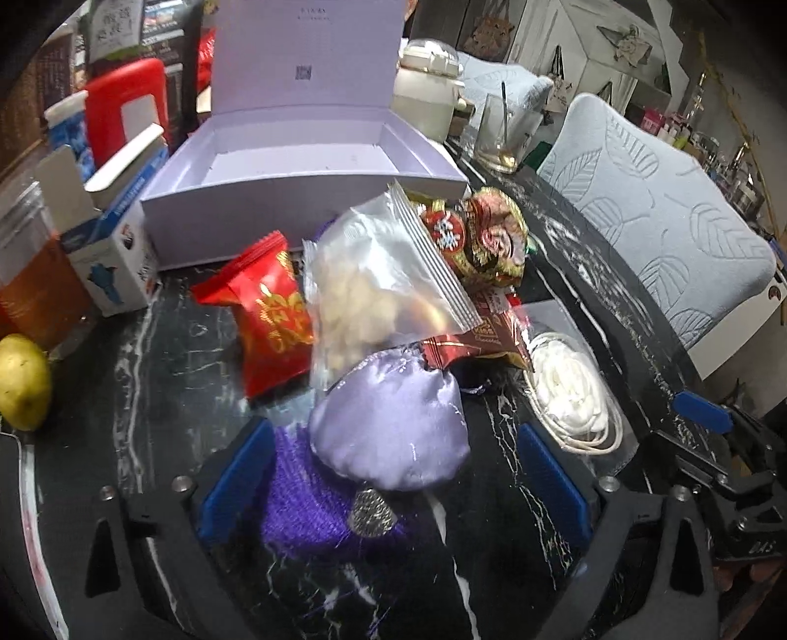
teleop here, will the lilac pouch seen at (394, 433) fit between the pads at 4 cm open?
No.
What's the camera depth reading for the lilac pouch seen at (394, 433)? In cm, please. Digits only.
10.1
